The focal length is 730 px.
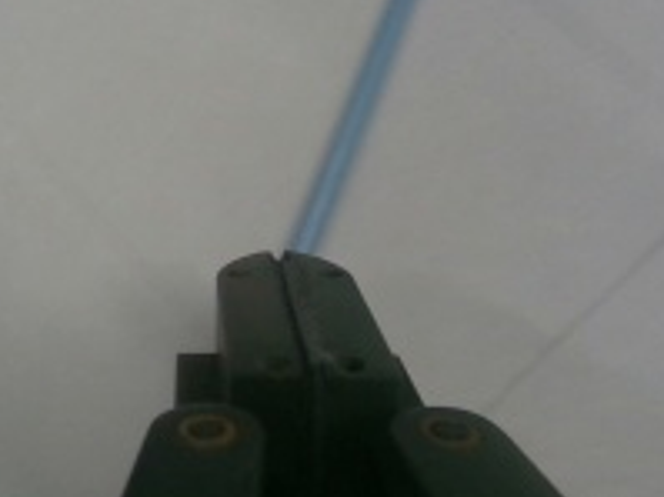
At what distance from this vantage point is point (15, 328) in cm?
13.0

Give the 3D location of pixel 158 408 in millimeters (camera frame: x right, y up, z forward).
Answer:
(-32, -29, 128)

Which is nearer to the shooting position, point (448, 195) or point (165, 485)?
point (165, 485)

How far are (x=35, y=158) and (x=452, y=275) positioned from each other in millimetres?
84

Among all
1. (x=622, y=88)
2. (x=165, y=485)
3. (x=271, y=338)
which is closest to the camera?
(x=165, y=485)

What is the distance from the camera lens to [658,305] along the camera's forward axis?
0.138 m

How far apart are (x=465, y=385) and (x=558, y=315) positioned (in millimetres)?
21

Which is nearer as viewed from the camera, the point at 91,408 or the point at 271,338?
the point at 271,338

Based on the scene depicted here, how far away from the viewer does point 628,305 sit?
137 mm

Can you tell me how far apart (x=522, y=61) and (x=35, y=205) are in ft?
0.323

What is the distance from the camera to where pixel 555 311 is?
136 mm

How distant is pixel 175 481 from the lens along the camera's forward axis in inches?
2.37

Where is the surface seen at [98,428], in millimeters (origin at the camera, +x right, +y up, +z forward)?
(-42, -33, 126)

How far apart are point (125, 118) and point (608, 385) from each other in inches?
4.01

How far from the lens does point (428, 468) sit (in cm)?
6.6

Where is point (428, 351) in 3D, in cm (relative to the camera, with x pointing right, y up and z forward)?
(1.7, -1.9, 13.3)

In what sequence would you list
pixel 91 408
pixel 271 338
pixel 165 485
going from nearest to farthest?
pixel 165 485
pixel 271 338
pixel 91 408

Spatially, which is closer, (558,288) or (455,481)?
(455,481)

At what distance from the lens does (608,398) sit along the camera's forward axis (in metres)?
0.133

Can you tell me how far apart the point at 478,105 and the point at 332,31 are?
32 mm

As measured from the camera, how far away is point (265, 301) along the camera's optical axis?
87 mm

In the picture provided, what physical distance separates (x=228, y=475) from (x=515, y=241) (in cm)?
9.0

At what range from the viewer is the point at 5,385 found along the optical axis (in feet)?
0.417
